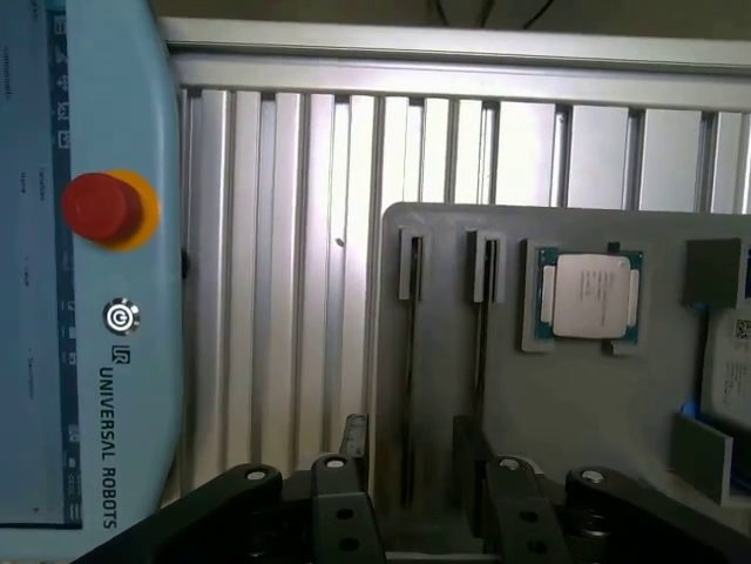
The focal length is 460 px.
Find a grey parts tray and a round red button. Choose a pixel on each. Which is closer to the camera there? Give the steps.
Grey parts tray: pixel (567, 404), depth ≈ 24.8 cm
Round red button: pixel (102, 210), depth ≈ 19.3 cm
Comparison: 19.3 < 24.8
Answer: round red button
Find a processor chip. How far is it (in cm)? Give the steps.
Pixel: (593, 282)
Edge pixels: (589, 337), (594, 254)
Apparent size = √((594 - 589)² + (337 - 254)²) = 83 px
True size ≈ 4.2 cm
Distance = focal length × true size / apparent size = 460 × 4.2 / 83 = 23.3 cm
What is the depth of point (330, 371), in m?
0.26
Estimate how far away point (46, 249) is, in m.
0.22
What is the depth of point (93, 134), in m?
0.21
